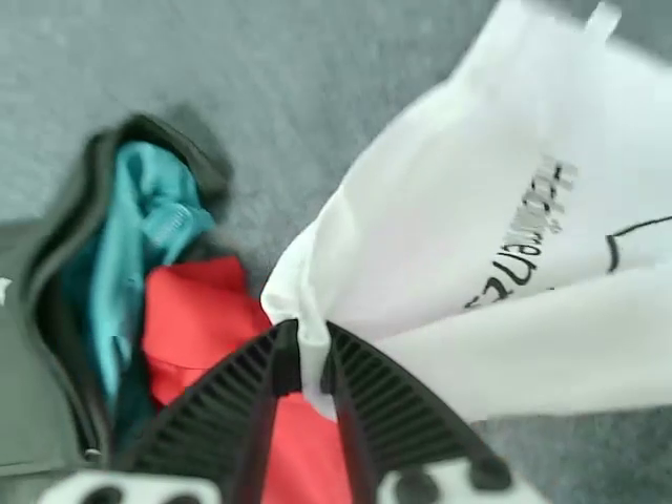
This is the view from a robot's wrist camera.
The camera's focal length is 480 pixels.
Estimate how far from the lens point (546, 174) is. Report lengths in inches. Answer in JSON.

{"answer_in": 8.9}

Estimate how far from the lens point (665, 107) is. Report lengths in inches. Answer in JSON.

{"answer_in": 8.7}

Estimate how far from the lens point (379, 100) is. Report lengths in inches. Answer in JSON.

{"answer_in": 10.3}

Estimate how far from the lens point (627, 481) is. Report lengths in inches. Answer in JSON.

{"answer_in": 10.2}

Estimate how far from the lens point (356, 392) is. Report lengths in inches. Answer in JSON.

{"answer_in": 4.1}

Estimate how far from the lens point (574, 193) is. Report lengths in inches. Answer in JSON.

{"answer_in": 8.9}

